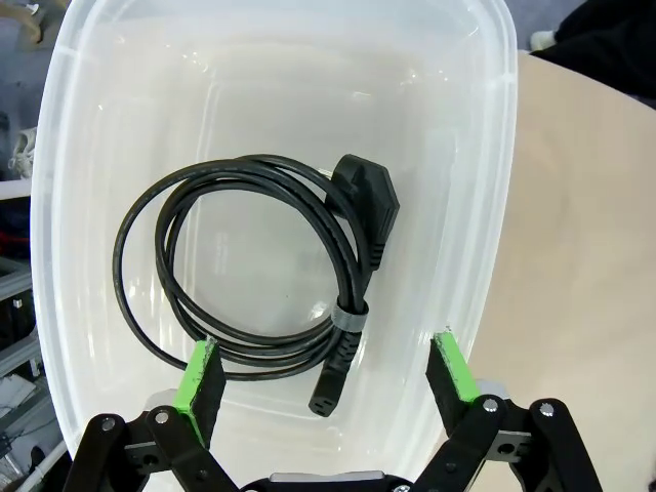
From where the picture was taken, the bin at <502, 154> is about 5.0in away.
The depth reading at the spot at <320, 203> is 7.8in.
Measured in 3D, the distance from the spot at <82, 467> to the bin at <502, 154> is 6.7in.
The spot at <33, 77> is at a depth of 43.7in.
